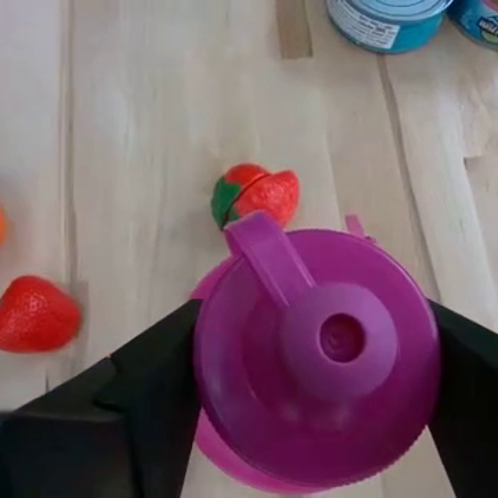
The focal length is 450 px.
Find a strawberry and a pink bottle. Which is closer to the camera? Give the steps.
Strawberry: pixel (33, 320), depth ≈ 22.7 cm
Pink bottle: pixel (320, 367), depth ≈ 7.5 cm
Comparison: 7.5 < 22.7
Closer to the camera: pink bottle
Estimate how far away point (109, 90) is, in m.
0.298
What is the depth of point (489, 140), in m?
0.301
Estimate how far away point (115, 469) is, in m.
0.055
